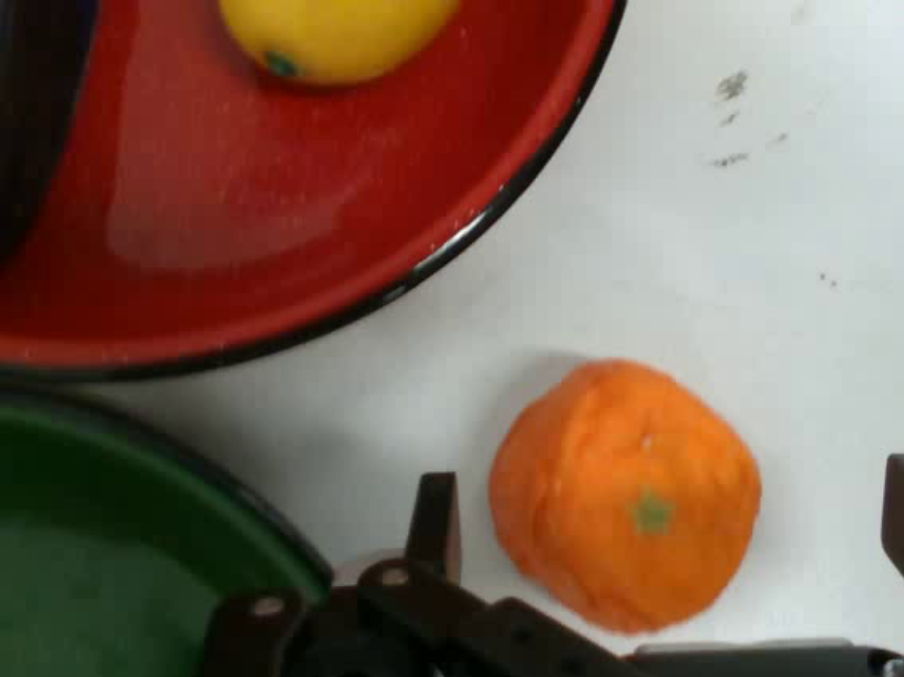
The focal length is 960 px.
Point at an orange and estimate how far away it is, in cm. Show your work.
Position in the image: (625, 489)
Opposite edges: (520, 416), (731, 579)
Size in the image = √((731 − 520)² + (579 − 416)²) = 267 px
Real size ≈ 6.4 cm
Distance from the camera = focal length × real size / size in the image = 960 × 6.4 / 267 = 23.0 cm
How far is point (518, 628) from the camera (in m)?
0.115
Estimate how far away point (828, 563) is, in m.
0.259
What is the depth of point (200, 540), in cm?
22.9
